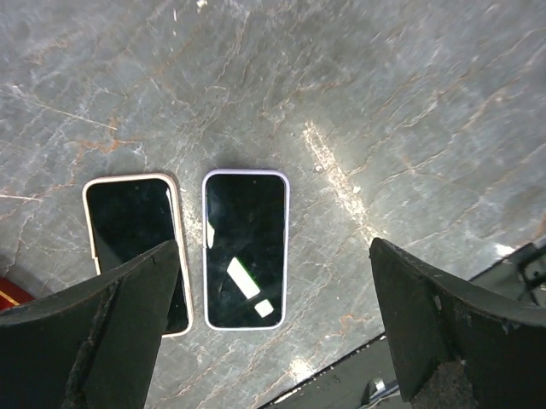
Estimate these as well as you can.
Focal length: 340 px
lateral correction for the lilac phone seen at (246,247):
Left
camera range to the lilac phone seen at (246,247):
299 millimeters
